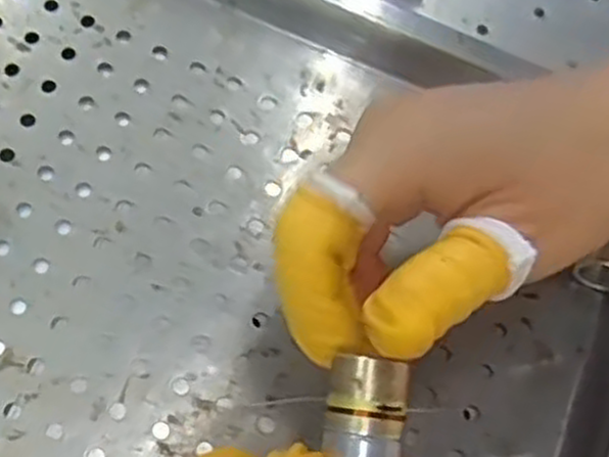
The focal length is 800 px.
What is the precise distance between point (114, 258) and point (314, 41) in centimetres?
12.1

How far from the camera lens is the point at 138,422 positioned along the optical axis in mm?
261

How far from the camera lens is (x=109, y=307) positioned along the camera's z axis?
10.85 inches

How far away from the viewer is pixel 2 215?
28.1cm

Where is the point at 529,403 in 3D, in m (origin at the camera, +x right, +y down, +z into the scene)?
(0.078, 0.062, 0.292)

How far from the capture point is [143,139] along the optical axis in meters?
0.304

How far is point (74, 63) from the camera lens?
0.312 meters

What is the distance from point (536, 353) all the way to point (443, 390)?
0.128ft

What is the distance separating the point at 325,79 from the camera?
0.328 meters

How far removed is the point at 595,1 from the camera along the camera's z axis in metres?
0.376

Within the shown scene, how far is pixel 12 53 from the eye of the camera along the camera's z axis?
308 millimetres

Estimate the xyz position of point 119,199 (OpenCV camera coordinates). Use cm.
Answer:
(-6.9, -1.0, 29.2)

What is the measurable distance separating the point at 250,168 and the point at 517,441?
0.137 m

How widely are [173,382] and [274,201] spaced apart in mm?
79

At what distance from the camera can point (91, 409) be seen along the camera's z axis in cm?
26.0

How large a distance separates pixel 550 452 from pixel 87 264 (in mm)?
174

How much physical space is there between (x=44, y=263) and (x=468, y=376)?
156 millimetres

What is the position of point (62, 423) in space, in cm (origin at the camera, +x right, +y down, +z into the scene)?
(-8.1, 6.5, 25.6)
